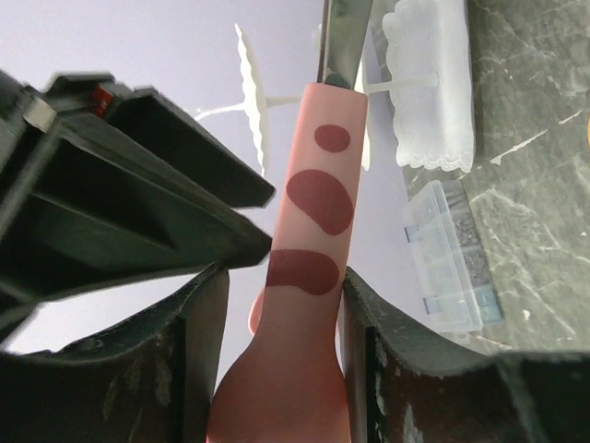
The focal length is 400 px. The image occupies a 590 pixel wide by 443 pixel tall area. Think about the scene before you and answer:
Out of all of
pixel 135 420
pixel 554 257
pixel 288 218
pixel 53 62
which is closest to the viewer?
pixel 135 420

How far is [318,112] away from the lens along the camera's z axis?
0.126m

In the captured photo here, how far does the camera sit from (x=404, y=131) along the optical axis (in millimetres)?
668

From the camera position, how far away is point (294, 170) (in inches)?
4.88

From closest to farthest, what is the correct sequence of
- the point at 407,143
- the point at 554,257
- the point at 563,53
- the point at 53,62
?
the point at 563,53, the point at 554,257, the point at 407,143, the point at 53,62

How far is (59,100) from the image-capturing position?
13.5 centimetres

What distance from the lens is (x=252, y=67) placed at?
1.518 ft

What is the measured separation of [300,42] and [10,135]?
0.733 metres

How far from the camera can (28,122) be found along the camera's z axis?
0.129m

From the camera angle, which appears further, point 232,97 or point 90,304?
point 232,97

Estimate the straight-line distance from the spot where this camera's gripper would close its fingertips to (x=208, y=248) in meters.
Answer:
0.028

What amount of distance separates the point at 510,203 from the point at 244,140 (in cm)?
47.0

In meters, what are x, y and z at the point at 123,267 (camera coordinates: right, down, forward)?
(-0.061, 0.016, 0.142)

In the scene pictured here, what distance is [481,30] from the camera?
442mm

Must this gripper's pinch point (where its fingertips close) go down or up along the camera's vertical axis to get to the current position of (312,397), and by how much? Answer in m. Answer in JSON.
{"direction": "down", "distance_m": 0.032}

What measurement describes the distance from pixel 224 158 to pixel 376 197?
1.848 ft

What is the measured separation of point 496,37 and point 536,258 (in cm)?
23.8

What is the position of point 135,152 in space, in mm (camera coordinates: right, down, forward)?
(-54, -23, 136)

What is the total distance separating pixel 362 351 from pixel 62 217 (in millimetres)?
109

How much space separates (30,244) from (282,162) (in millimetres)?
616

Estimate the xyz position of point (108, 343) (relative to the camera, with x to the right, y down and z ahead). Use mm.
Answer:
(-35, 23, 75)

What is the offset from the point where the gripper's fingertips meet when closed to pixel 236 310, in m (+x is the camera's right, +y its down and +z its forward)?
(-0.099, 0.139, 0.554)

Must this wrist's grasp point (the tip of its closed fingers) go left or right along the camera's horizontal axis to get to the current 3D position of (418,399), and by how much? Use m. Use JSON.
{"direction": "right", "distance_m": 0.021}

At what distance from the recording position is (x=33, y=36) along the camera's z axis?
73.8 cm

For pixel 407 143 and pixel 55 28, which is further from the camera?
pixel 55 28

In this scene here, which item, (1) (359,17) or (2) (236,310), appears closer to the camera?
(1) (359,17)

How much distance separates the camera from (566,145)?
1.146ft
